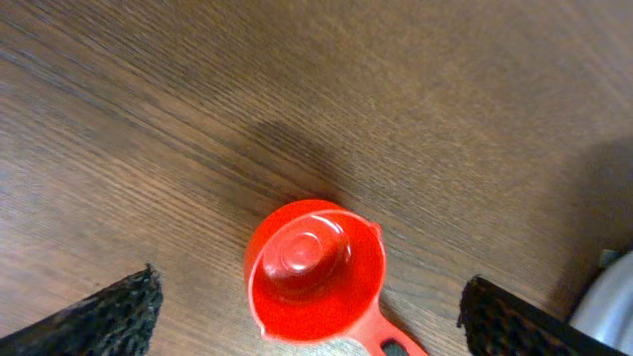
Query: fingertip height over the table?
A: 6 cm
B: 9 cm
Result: A: 6 cm
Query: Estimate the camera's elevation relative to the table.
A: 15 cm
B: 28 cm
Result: A: 15 cm
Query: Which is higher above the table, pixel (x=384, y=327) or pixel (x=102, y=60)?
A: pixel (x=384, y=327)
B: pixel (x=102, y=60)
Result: A: pixel (x=384, y=327)
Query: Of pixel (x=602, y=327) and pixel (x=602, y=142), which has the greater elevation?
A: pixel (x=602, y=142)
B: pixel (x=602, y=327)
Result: B: pixel (x=602, y=327)
